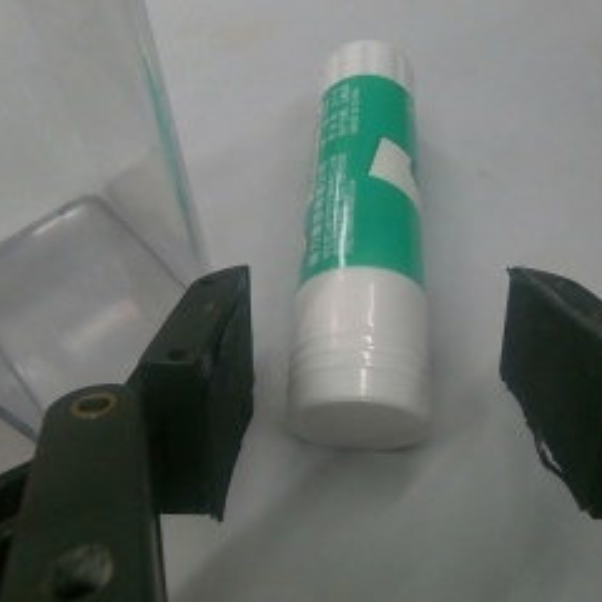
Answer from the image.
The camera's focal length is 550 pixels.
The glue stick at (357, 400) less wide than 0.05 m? Yes.
